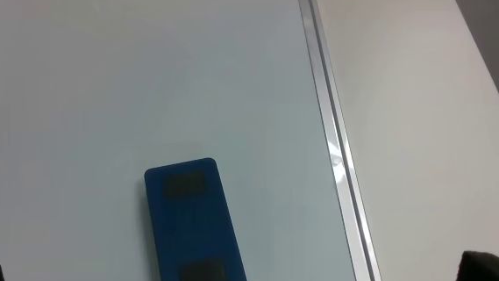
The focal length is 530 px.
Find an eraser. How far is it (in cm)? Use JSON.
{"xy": [194, 238], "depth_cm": 36.1}
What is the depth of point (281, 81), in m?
0.479
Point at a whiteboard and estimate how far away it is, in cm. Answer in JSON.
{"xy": [96, 78], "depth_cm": 47.3}
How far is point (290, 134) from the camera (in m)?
0.447
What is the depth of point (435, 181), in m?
0.433
